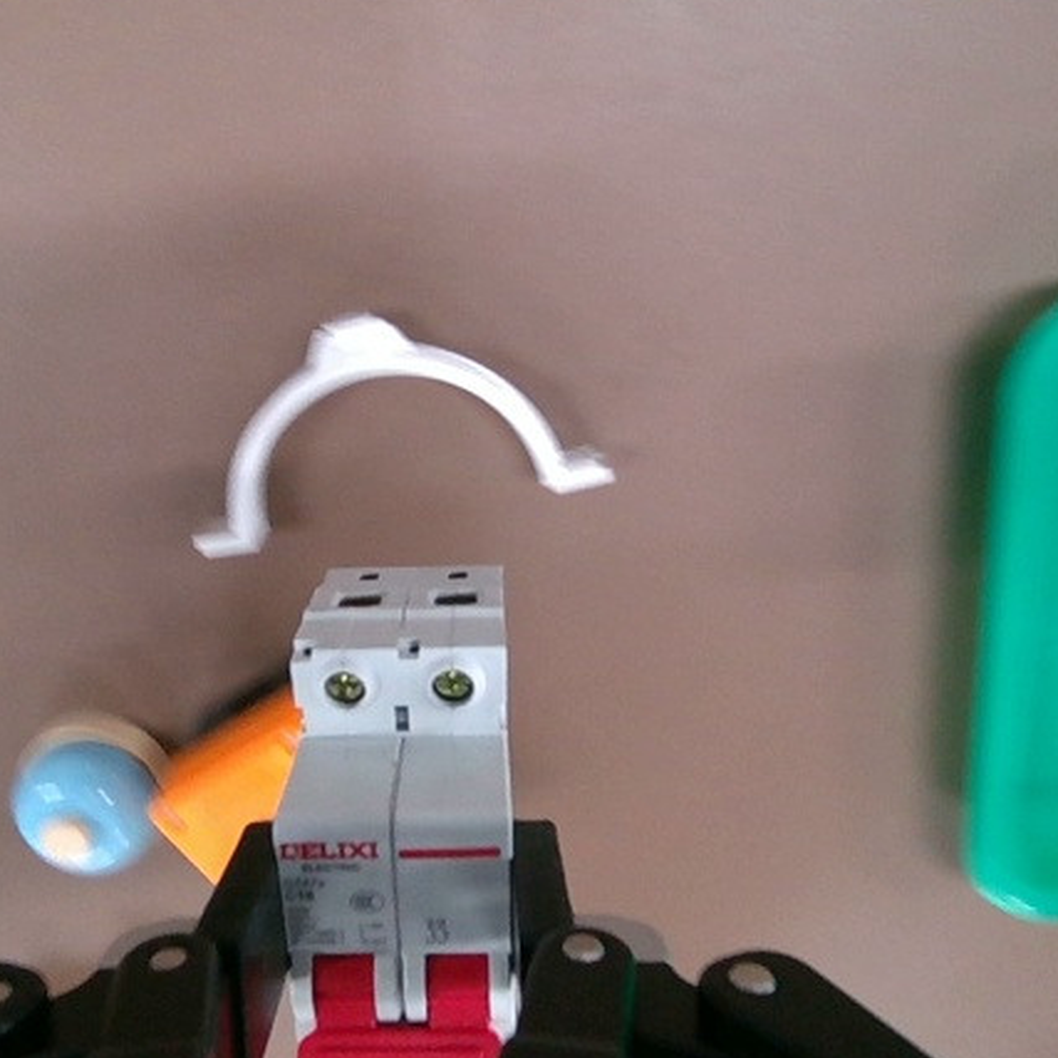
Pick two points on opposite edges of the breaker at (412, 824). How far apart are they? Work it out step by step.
Real span ≈ 3.5 cm
Edge pixels: (275, 828), (510, 822)
Apparent span = sqrt((510 - 275)^2 + (828 - 822)^2) = 235 px
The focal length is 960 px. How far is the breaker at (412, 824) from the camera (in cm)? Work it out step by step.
Distance from the camera = focal length * real span / apparent span = 960 * 3.5 / 235 = 14.3 cm
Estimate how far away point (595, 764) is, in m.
0.41
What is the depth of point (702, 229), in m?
0.32
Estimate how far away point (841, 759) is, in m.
0.40
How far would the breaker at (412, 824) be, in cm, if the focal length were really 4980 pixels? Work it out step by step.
Distance from the camera = focal length * real span / apparent span = 4980 * 3.5 / 235 = 74.2 cm
